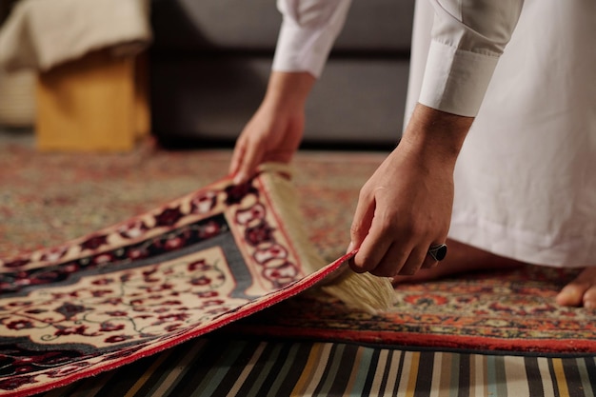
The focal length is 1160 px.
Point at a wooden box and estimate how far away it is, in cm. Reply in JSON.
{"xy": [93, 104], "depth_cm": 329.8}
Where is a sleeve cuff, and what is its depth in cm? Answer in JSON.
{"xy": [456, 79], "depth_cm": 121.1}
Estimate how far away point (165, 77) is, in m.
3.283
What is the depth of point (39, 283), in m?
1.556
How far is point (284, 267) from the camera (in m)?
1.547
